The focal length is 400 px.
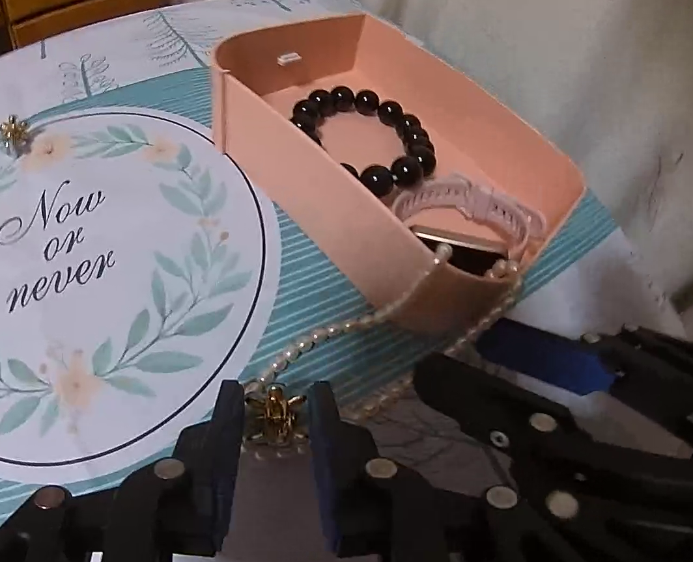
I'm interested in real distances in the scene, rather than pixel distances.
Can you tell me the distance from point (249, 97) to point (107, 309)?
0.341 feet

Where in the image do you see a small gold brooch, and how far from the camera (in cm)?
(15, 132), 15.5 cm

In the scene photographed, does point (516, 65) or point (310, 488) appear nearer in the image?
point (310, 488)

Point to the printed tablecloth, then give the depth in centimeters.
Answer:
[60, 259], 13.9 centimeters

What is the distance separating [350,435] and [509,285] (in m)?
0.079

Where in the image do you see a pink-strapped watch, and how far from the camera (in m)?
(467, 223), 0.206 m

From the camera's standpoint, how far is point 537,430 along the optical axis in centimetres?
9.0

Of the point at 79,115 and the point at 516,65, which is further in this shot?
the point at 516,65

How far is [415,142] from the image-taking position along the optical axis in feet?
0.666

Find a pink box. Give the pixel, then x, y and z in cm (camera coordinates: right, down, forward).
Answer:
(282,181), at (-2.7, -4.3, 16.8)

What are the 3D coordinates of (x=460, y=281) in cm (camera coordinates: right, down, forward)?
(3.8, 0.0, 13.0)

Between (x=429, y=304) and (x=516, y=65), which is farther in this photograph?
(x=516, y=65)

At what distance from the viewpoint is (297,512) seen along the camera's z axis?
0.117 m

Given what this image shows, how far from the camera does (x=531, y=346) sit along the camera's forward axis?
0.462ft

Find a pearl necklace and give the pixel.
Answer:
(296,349)

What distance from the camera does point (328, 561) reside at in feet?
0.362

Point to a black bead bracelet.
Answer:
[370, 135]

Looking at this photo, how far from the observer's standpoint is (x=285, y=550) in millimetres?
109

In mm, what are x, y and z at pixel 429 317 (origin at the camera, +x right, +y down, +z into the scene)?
(32, 14, 152)

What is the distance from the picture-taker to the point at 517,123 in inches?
7.85

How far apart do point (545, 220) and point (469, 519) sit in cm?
17.8

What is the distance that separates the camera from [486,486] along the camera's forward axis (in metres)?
0.137

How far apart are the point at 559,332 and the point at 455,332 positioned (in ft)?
0.229
